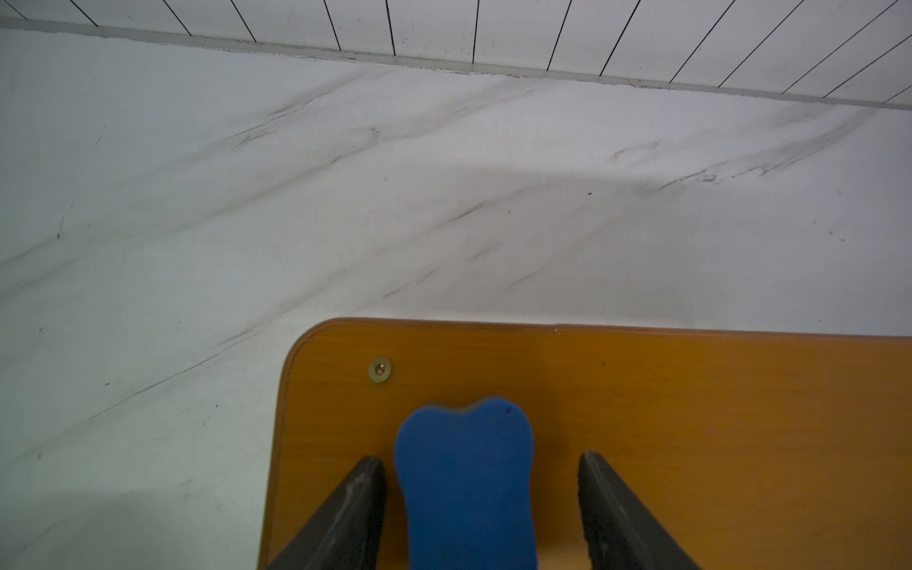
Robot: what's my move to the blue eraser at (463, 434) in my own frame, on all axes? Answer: 0.1 inches to the left, 0.7 inches up and 0.1 inches back to reach the blue eraser at (463, 434).
